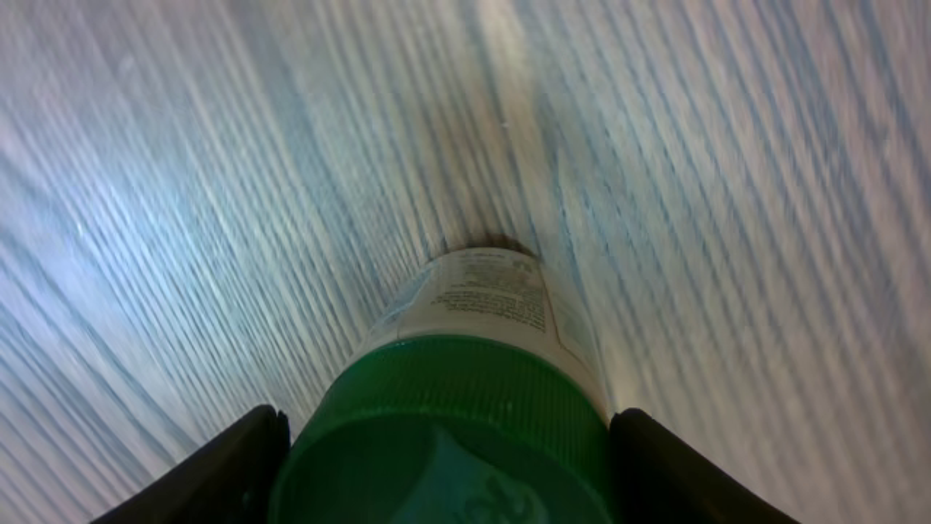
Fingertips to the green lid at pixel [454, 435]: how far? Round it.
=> The green lid at pixel [454, 435] is 3 centimeters away.
